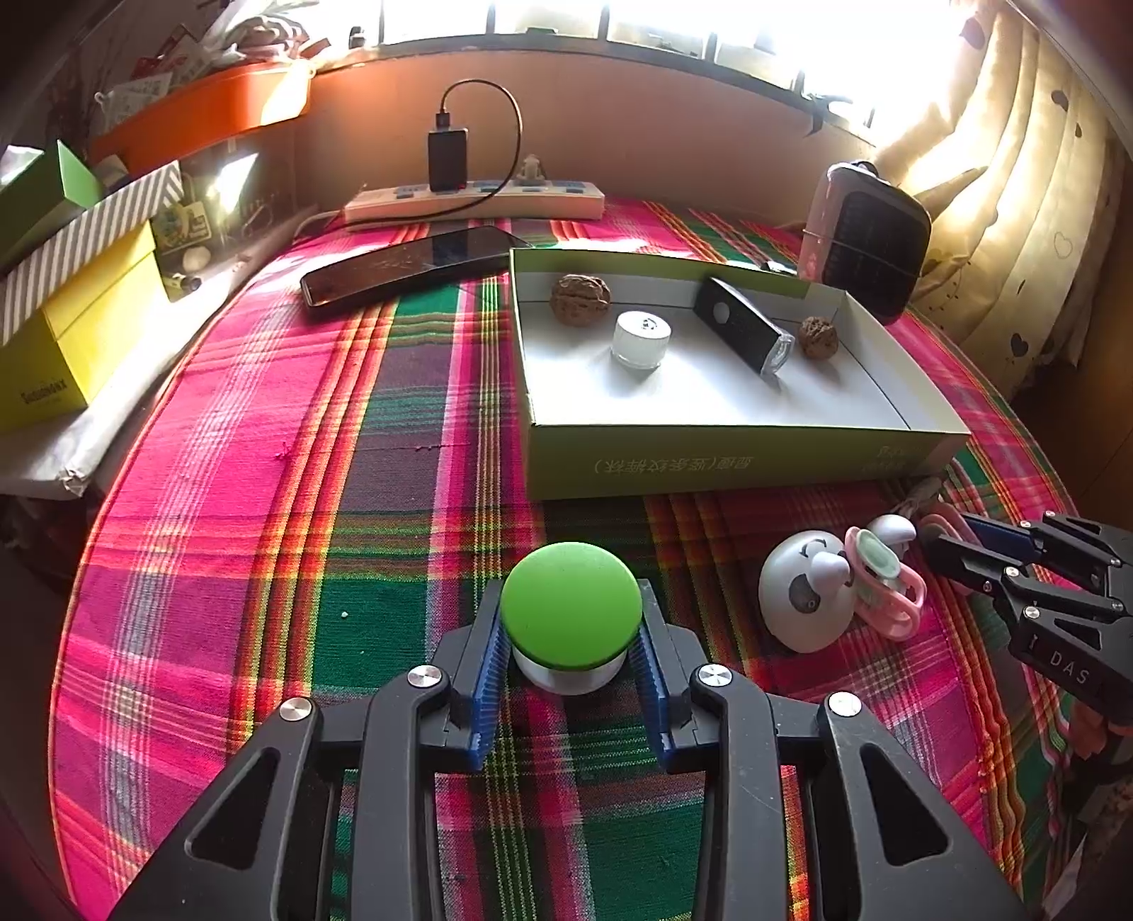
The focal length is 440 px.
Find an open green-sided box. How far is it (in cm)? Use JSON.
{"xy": [707, 465], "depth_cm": 14.8}
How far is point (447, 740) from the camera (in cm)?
6.5
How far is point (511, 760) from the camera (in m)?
0.100
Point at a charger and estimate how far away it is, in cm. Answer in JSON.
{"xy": [447, 159], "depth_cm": 32.1}
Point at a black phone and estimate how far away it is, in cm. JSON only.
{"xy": [411, 263], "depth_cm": 25.1}
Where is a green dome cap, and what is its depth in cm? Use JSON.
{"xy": [571, 601], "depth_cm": 9.9}
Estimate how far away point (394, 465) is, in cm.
15.9
